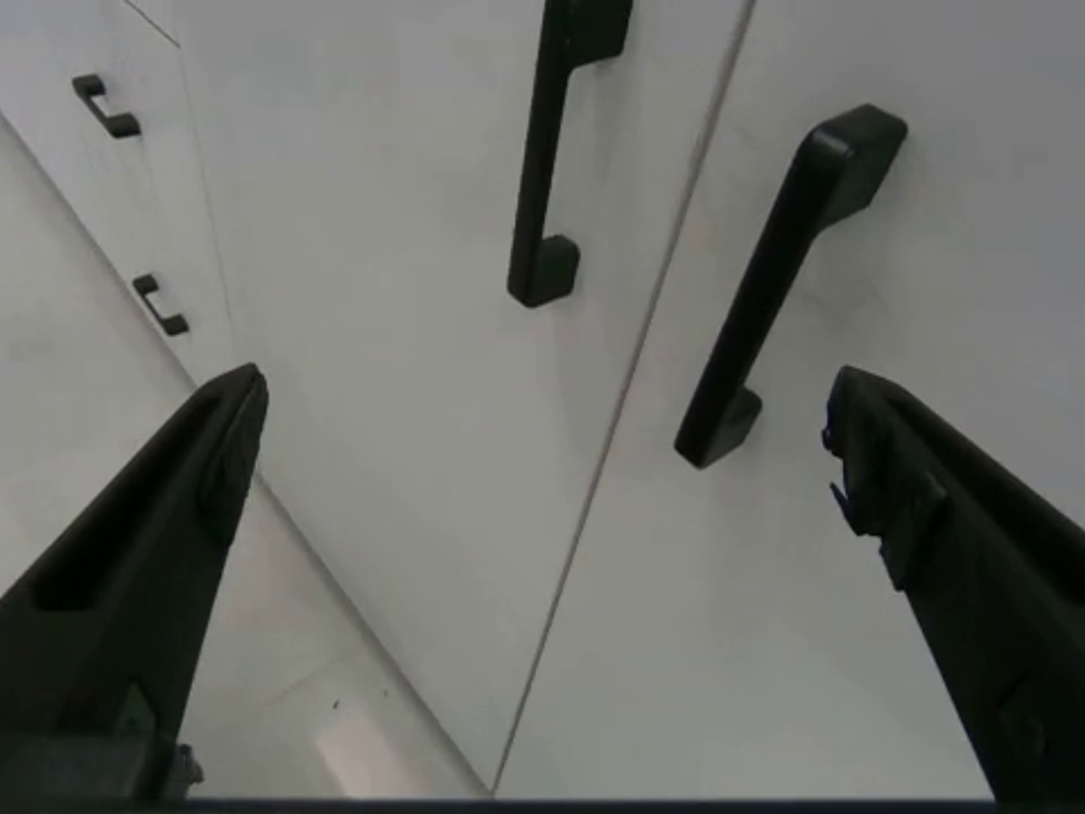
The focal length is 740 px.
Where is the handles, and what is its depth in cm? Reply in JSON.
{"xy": [776, 286], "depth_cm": 15.4}
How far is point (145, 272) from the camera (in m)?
0.890
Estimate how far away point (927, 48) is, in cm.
13.6
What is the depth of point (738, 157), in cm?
17.8
